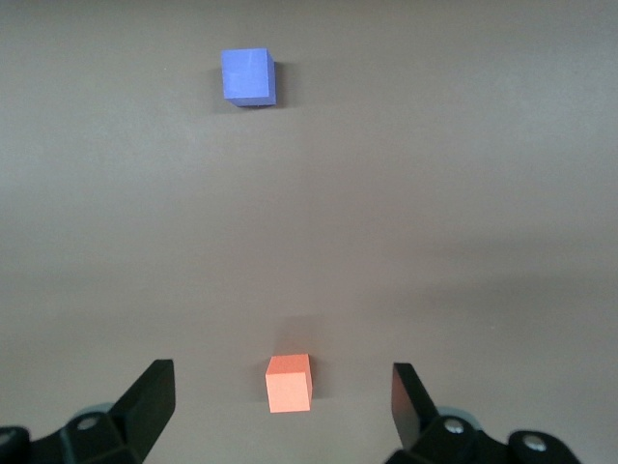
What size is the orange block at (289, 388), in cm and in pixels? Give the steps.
Real span ≈ 8.1 cm
Edges: (287, 356), (291, 411)
Apparent span = √((291 - 287)² + (411 - 356)²) = 55 px
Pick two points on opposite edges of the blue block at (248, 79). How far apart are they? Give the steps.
Real span ≈ 7.0 cm
Edges: (247, 49), (249, 105)
Apparent span = √((249 - 247)² + (105 - 49)²) = 56 px
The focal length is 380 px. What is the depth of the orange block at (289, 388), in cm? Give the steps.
Depth = focal length × real span / apparent span = 380 × 8.1 / 55 = 56.0 cm
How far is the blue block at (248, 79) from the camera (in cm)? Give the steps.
Depth = focal length × real span / apparent span = 380 × 7.0 / 56 = 47.5 cm
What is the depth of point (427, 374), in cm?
60.3
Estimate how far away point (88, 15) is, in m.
0.53
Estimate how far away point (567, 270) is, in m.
0.56
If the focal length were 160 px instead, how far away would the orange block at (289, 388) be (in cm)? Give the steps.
Depth = focal length × real span / apparent span = 160 × 8.1 / 55 = 23.6 cm
